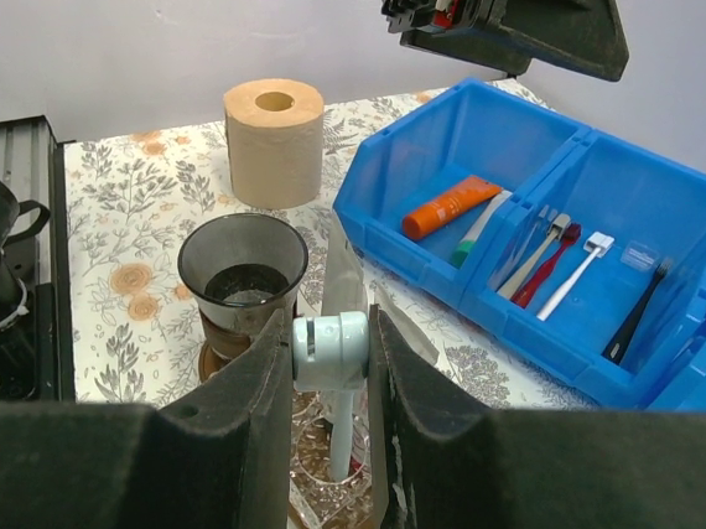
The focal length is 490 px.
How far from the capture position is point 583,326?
466 millimetres

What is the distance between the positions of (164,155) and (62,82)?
0.168 meters

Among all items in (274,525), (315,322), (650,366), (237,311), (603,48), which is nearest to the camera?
(274,525)

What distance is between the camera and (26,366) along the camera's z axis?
38.6 cm

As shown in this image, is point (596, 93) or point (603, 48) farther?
point (596, 93)

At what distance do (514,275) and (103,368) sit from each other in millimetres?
389

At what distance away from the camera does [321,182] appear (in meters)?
0.572

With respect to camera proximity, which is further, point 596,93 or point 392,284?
point 596,93

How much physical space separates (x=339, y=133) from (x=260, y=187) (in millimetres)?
193

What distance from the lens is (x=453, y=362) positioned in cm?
43.2

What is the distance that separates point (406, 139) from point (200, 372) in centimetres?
30.4

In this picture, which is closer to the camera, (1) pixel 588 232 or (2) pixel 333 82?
(1) pixel 588 232

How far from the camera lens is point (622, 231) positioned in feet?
1.750

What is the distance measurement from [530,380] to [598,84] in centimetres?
50.2

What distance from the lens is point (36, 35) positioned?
22.01 inches

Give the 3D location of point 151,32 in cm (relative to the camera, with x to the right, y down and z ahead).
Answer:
(-25.9, -29.7, 60.9)

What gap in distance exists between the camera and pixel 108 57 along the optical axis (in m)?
0.608

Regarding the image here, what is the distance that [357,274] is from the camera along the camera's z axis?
0.228 meters

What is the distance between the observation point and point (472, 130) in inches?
23.17

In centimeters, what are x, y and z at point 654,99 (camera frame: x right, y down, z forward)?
(39.5, -21.6, 64.1)

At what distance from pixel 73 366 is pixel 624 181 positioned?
21.75 inches

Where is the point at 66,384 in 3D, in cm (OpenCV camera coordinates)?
(-23.2, 9.7, 38.4)

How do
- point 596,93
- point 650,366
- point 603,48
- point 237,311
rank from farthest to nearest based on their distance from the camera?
point 596,93
point 650,366
point 237,311
point 603,48
